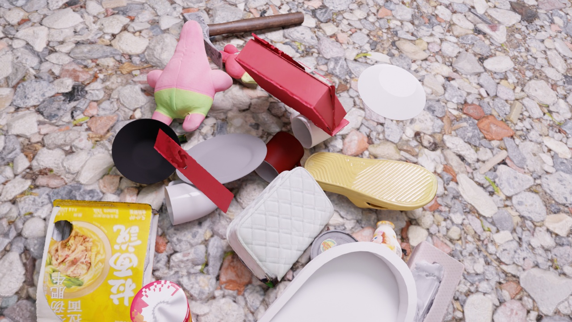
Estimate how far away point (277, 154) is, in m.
0.79
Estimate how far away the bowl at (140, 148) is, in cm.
79.1
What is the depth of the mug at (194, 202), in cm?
77.0
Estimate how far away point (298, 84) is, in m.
0.78
